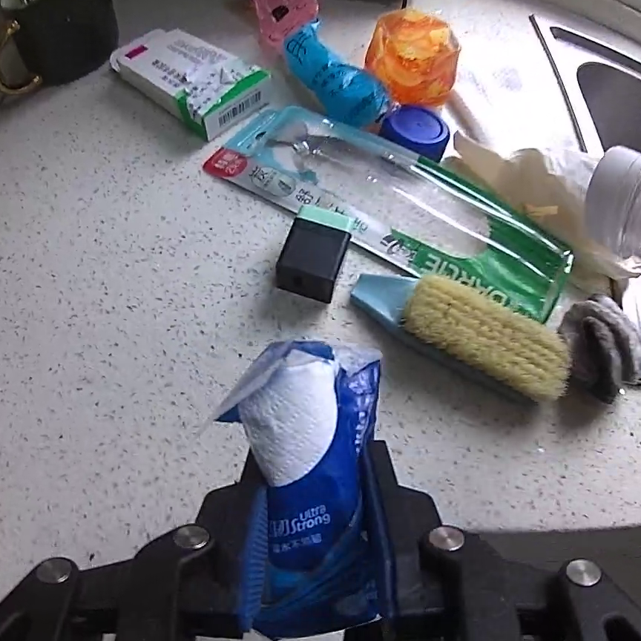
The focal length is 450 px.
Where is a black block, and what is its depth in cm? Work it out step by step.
Location: (313, 262)
Opposite edges: (299, 295), (322, 225)
Apparent size = sqrt((322 - 299)**2 + (295 - 225)**2) = 74 px
Real size ~ 3.7 cm
Depth = focal length * real size / apparent size = 450 * 3.7 / 74 = 22.5 cm
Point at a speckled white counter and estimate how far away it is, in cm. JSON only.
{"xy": [27, 295], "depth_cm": 22.4}
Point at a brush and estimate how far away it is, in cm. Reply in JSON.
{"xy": [480, 336], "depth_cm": 20.3}
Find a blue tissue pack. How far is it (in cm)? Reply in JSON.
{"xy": [309, 481], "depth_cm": 9.2}
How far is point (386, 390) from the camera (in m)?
0.218
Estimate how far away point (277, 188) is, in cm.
25.3
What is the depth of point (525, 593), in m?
0.063
